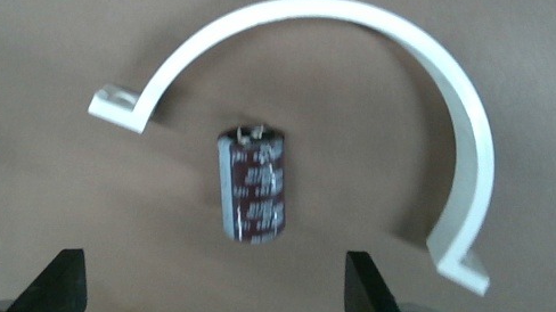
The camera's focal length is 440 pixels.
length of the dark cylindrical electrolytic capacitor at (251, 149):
2 in.
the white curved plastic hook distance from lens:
7 in.
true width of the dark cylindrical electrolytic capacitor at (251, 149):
1 in.
